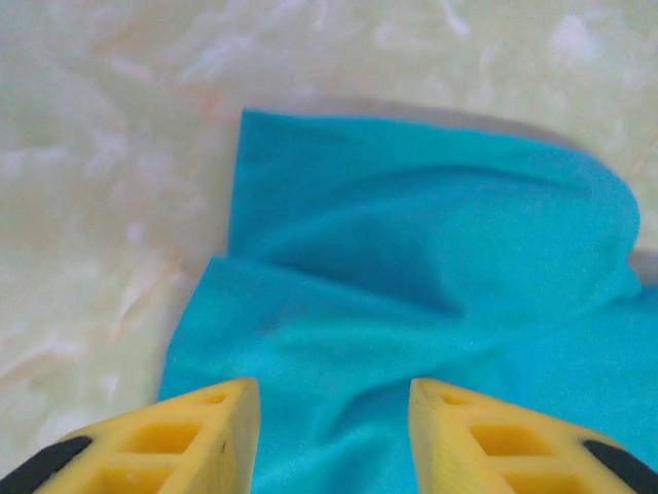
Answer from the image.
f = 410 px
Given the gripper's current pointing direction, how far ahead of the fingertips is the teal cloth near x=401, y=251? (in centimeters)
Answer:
5.7 centimeters.
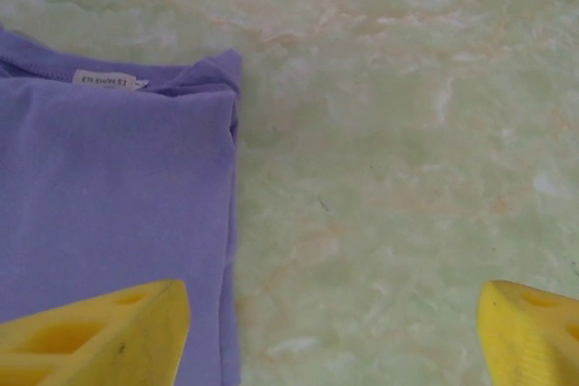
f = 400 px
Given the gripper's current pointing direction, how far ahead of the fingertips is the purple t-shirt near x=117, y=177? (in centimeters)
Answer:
11.6 centimeters.
